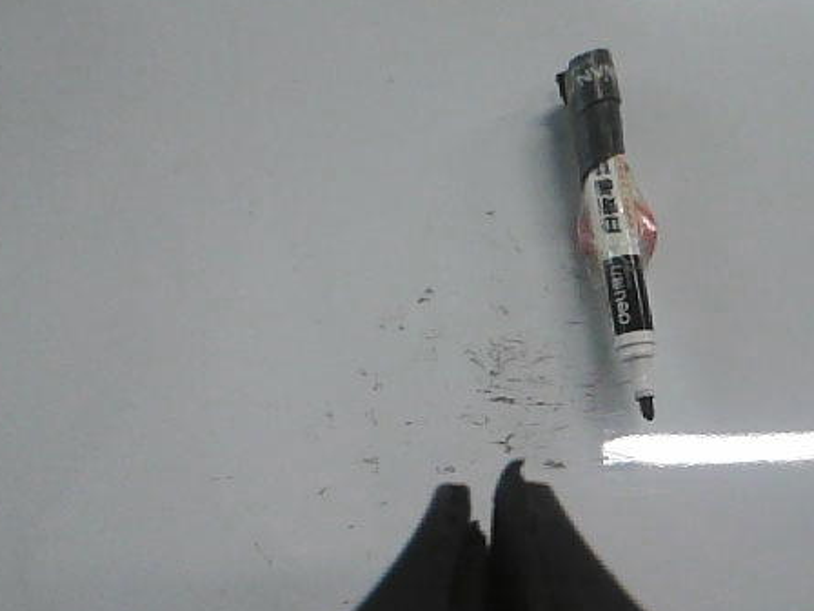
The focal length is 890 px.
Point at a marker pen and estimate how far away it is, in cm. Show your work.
Position in the image: (615, 222)
Edges: (593, 52), (640, 410)
Apparent size = √((640 - 593)² + (410 - 52)²) = 361 px
Real size ≈ 13.3 cm
Distance = focal length × real size / apparent size = 890 × 13.3 / 361 = 32.8 cm
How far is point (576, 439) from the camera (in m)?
0.333
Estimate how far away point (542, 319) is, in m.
0.342
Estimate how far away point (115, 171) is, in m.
0.360
